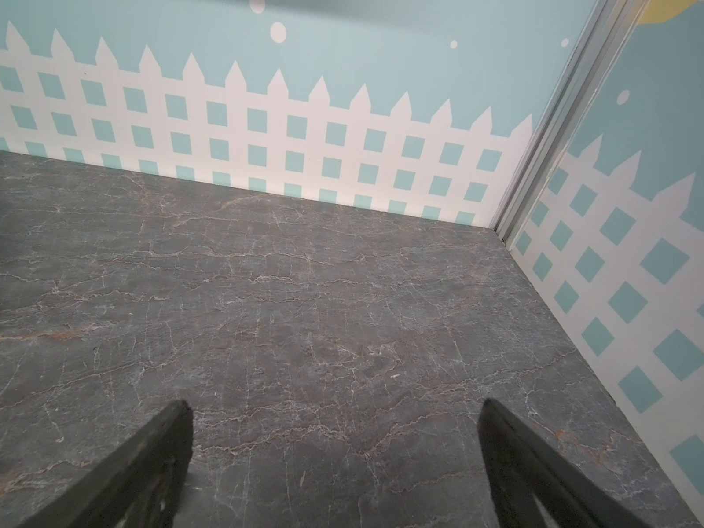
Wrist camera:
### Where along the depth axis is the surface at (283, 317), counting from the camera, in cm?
27.3 centimetres.

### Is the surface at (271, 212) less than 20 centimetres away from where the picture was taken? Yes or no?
No.

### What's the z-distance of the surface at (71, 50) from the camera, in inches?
14.8 inches.

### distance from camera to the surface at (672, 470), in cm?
27.5 centimetres.

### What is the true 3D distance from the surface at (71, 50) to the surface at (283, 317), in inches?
18.5 inches.

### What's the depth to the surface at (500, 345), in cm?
29.9 centimetres.

